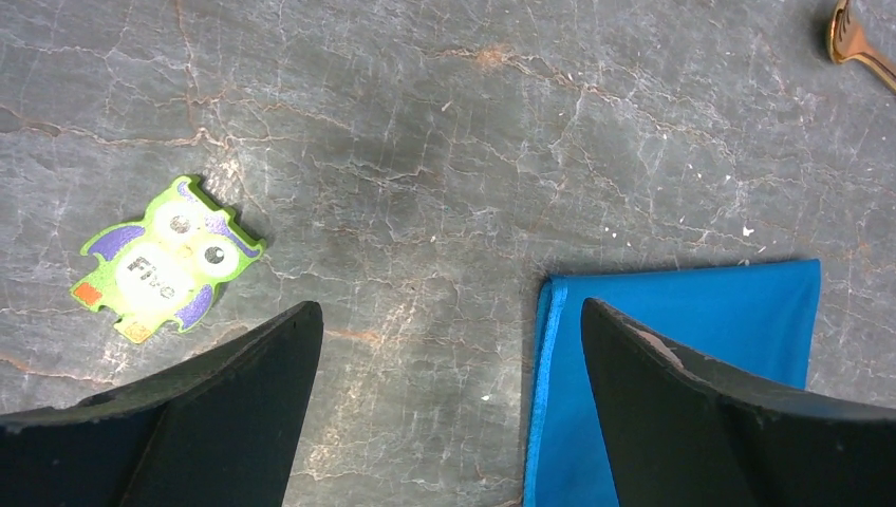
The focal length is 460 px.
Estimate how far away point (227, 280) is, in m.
0.208
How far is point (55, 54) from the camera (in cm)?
18.9
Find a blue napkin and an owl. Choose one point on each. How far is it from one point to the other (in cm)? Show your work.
Blue napkin: at (735, 312), depth: about 33.3 cm
Owl: at (169, 256), depth: about 19.9 cm
Difference in the image plane: about 33.4 cm
Depth difference = 33.3 - 19.9 = 13.4 cm
Straight-line distance = sqrt(difference in the image plane^2 + depth difference^2) = sqrt(33.4^2 + 13.4^2) = 36.0 cm
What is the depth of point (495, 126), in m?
0.257
